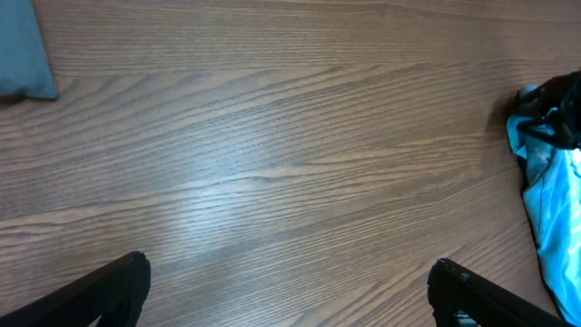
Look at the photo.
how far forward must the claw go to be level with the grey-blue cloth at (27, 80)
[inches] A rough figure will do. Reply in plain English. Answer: Approximately 7 in.
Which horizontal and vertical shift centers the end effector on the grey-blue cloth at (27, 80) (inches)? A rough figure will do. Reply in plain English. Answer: Translate 9 in left and 1 in up.
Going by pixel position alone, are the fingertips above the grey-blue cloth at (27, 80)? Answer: No.
